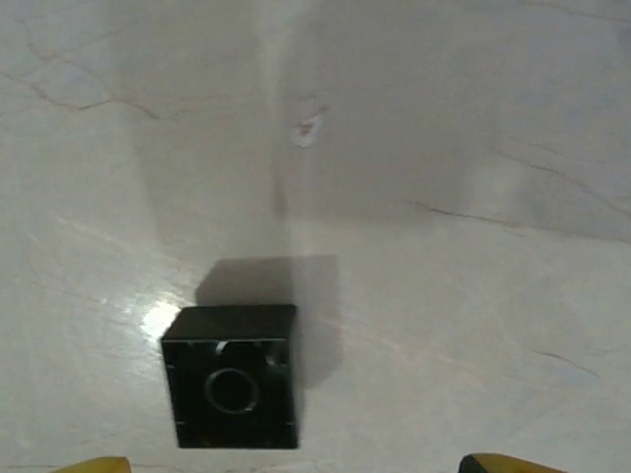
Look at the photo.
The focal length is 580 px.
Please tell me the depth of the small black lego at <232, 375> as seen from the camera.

About 5.4 inches.

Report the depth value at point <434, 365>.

The camera is 6.1 inches from point <434, 365>.

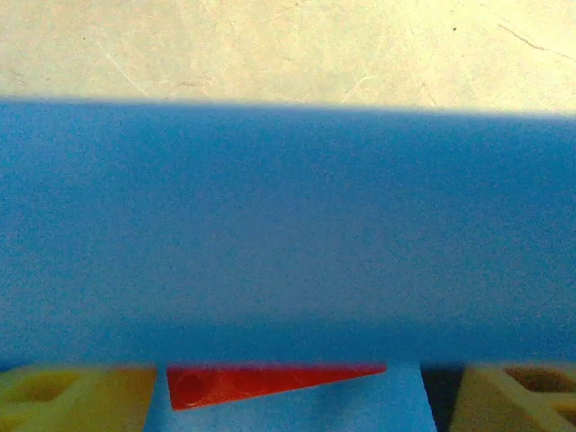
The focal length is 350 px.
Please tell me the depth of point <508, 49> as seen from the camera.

About 5.3 inches.

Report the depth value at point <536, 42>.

The camera is 5.4 inches from point <536, 42>.

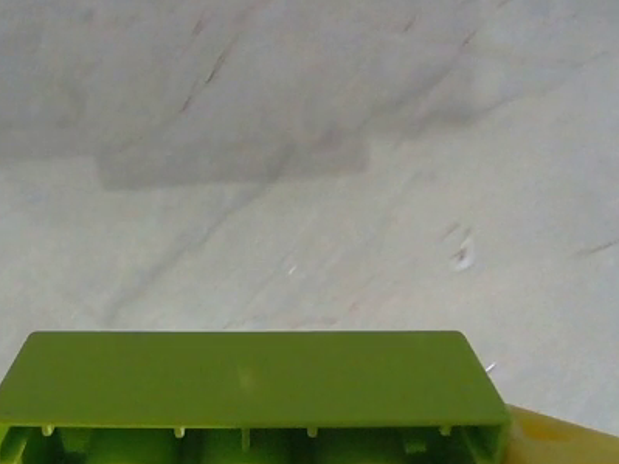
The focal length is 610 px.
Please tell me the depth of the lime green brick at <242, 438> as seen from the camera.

About 3.1 inches.

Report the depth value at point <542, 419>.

The camera is 3.4 inches from point <542, 419>.

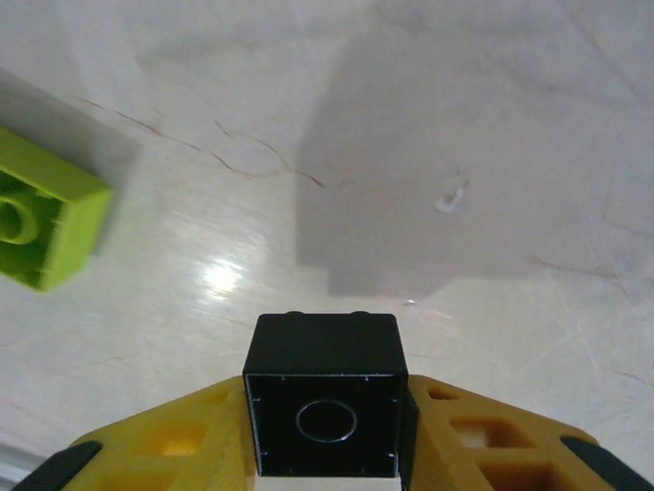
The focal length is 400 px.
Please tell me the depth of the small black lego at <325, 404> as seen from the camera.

About 3.4 inches.

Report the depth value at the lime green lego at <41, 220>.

The camera is 4.4 inches from the lime green lego at <41, 220>.

